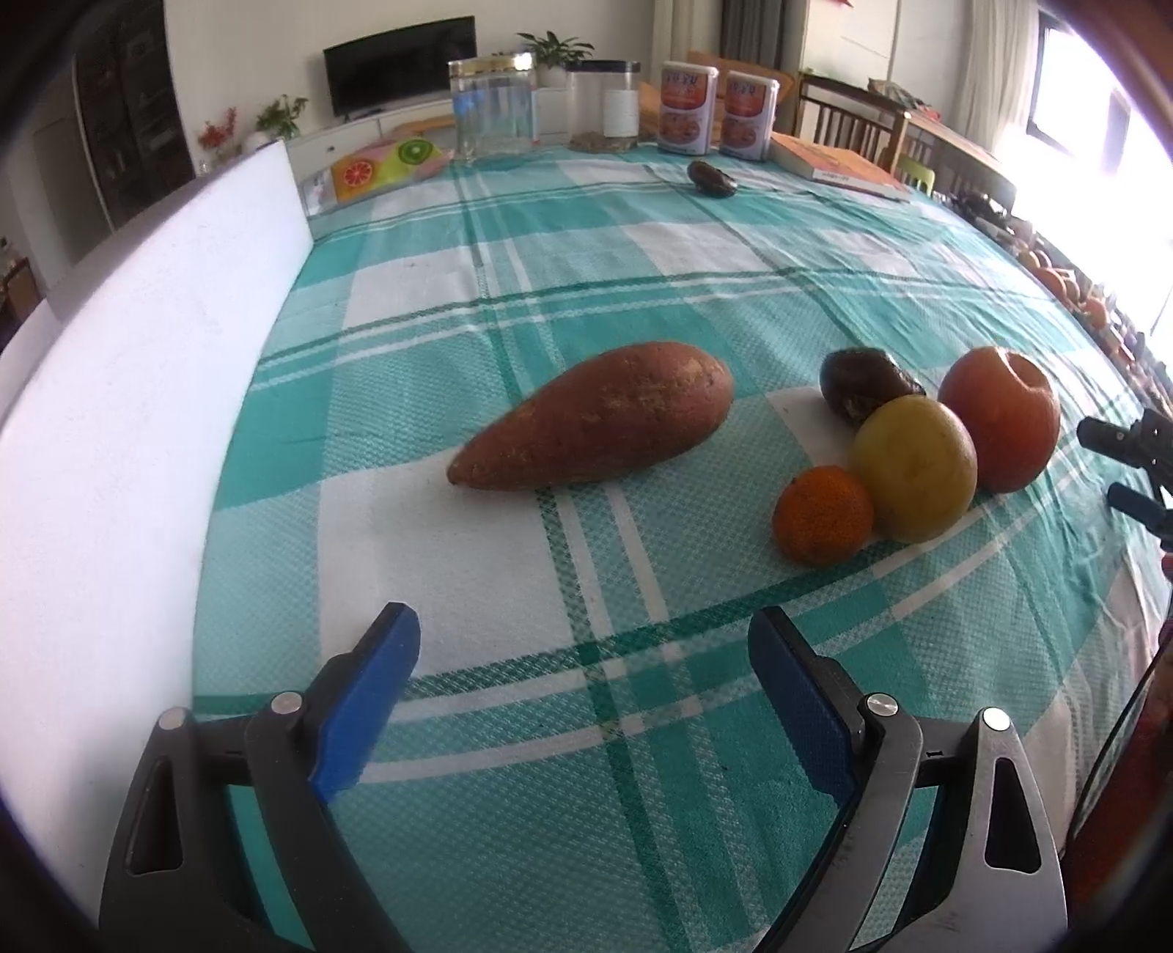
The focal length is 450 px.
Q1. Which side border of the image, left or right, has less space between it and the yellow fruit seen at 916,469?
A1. Right.

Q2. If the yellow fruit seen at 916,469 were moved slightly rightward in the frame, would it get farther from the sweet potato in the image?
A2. Yes.

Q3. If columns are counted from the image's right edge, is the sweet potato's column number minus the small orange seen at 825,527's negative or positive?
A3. Positive.

